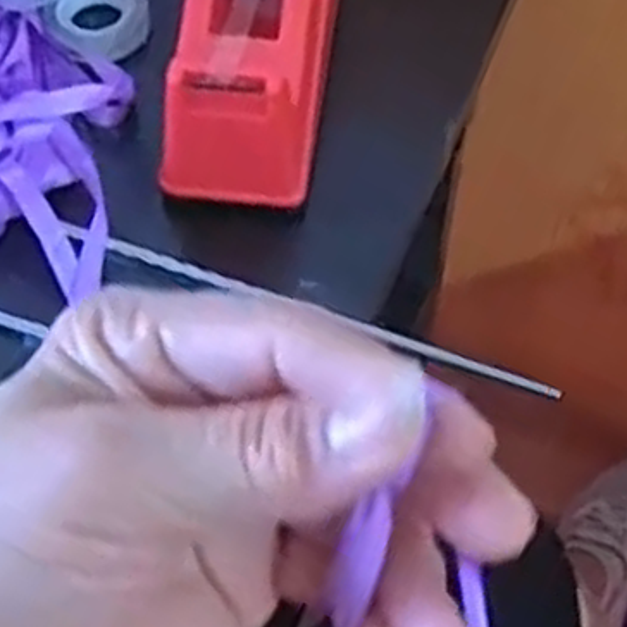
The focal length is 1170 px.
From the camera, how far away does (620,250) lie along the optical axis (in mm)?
878

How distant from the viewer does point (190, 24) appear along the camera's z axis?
0.482 metres

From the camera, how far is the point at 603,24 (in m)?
0.709

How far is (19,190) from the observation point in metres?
0.463

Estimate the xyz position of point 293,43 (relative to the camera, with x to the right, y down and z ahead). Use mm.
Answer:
(-8, -109, 484)

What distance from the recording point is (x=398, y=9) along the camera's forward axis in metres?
0.630

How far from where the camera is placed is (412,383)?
19.3 centimetres

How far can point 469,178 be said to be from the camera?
0.804 metres

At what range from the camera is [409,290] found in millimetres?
761

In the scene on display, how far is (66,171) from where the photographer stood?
494 mm
